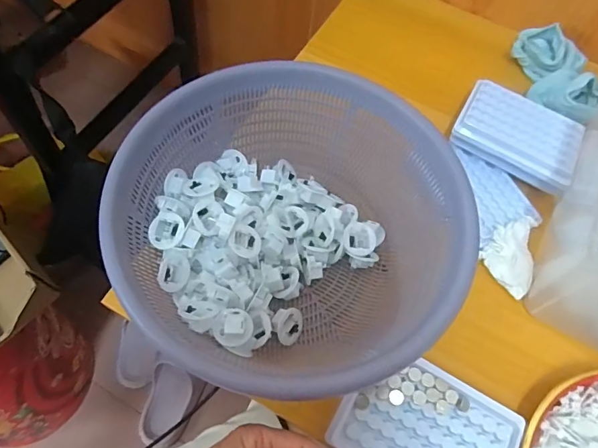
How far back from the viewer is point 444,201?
1.264ft

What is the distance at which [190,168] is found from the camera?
0.436 meters

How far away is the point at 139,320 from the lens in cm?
28.2

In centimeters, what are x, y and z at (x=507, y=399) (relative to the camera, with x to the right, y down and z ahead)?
(18.7, 15.8, 41.1)

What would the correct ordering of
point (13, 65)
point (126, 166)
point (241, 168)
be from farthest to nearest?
point (13, 65) → point (241, 168) → point (126, 166)

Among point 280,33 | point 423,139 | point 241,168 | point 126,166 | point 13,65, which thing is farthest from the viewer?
point 280,33

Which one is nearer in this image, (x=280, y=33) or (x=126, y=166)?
(x=126, y=166)

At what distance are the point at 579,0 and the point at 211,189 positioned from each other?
0.521 m

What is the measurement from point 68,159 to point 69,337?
298 millimetres

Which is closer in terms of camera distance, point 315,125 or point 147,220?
point 147,220

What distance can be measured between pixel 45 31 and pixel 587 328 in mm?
689

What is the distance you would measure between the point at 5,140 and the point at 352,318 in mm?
814

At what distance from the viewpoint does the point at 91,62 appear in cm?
107.0

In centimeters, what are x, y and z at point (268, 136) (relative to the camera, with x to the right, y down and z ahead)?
(-3.2, -9.1, 46.6)

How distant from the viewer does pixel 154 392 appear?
0.798 meters

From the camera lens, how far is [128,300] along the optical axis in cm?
29.2

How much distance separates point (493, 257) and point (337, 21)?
1.252 feet

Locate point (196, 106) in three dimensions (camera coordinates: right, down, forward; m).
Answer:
(-0.094, -0.108, 0.405)

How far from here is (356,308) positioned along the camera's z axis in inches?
16.72

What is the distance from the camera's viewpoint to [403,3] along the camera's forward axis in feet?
2.122

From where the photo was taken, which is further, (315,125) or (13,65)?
(13,65)

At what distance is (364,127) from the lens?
43.9cm

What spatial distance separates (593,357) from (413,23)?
46.7 centimetres
